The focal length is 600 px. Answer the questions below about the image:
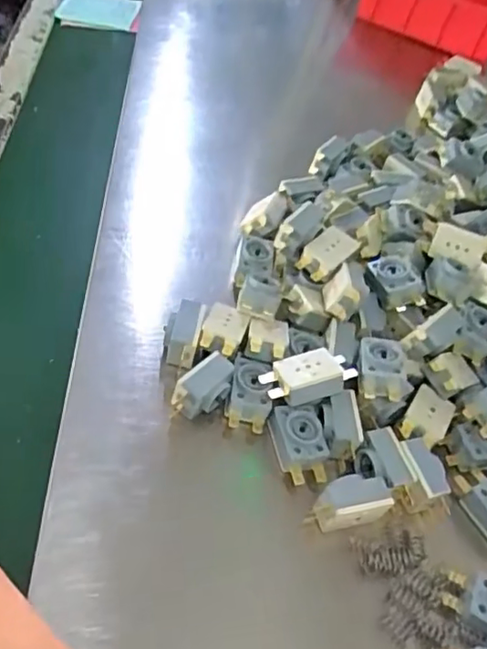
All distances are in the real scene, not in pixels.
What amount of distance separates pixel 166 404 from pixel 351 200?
255mm

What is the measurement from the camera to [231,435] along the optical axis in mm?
382

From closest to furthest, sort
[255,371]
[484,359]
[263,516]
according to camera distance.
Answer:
[263,516] < [255,371] < [484,359]

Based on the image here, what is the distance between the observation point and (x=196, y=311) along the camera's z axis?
397mm

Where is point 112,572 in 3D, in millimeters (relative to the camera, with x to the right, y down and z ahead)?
(-68, 129, 302)

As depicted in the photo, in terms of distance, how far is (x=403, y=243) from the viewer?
1.572 ft

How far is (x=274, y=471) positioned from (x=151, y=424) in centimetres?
8.1

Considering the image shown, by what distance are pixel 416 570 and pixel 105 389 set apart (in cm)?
21.2

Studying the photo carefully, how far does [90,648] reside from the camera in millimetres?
275

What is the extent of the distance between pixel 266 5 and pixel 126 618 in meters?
0.934

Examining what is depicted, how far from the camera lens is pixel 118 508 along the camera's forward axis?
12.85 inches

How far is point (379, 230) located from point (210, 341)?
181mm

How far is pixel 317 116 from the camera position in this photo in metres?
1.000

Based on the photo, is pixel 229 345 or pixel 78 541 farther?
pixel 229 345

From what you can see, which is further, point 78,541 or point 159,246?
point 159,246

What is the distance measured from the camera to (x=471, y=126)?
28.29 inches

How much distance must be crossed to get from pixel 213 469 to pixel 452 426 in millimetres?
164

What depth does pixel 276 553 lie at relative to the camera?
333mm

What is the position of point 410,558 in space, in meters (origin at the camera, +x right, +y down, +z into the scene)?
(0.094, 0.133, 0.345)

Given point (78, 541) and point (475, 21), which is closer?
point (78, 541)

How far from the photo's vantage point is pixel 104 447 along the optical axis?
1.142 ft

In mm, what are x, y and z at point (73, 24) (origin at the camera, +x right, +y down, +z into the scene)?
(-218, -382, 769)

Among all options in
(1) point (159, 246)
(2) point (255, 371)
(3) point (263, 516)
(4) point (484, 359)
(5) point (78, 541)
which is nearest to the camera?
(5) point (78, 541)
